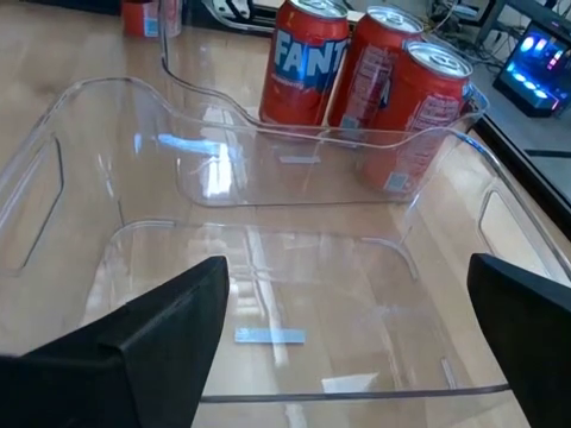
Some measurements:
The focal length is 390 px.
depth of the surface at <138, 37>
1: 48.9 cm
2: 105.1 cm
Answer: 1
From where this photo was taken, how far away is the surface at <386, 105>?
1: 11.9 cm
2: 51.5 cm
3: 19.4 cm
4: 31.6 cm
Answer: 4
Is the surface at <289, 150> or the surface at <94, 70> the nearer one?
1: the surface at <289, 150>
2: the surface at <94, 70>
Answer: 1
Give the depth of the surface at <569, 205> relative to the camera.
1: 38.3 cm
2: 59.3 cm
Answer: 1
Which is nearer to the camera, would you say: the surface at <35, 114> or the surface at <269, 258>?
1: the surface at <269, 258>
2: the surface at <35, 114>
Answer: 1
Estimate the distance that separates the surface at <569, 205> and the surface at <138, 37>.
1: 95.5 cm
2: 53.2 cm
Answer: 2
